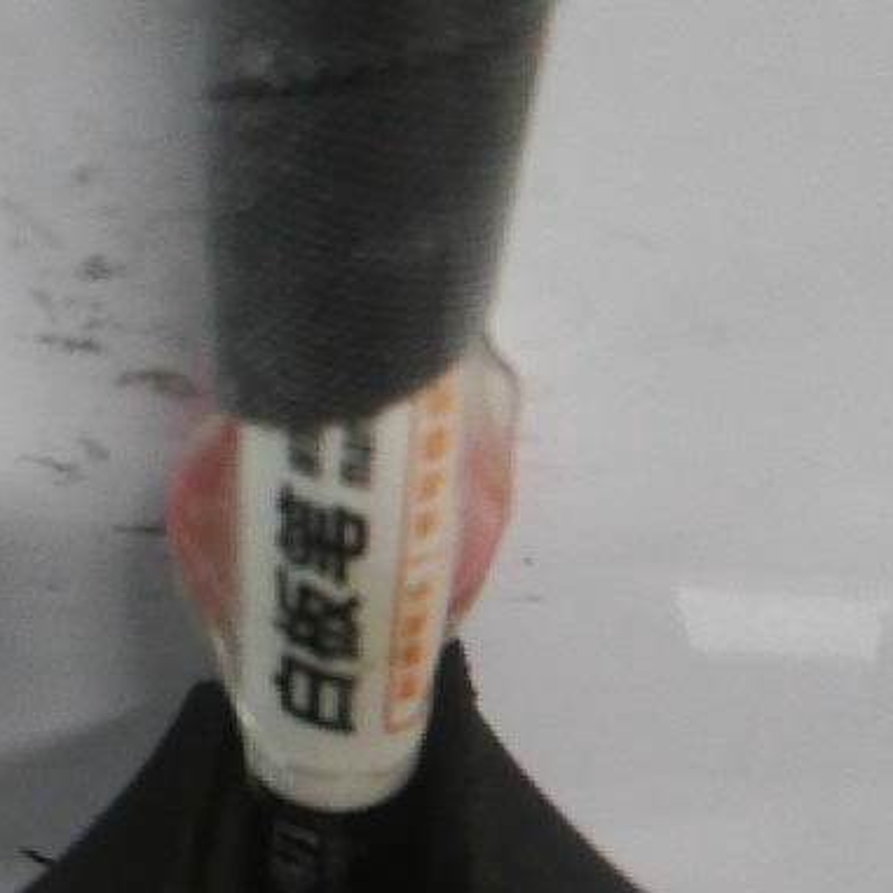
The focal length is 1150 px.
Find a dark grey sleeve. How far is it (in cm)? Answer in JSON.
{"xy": [366, 116], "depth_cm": 7.3}
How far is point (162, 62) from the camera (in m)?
0.087
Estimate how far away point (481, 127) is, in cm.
7.7
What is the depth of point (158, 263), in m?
0.096
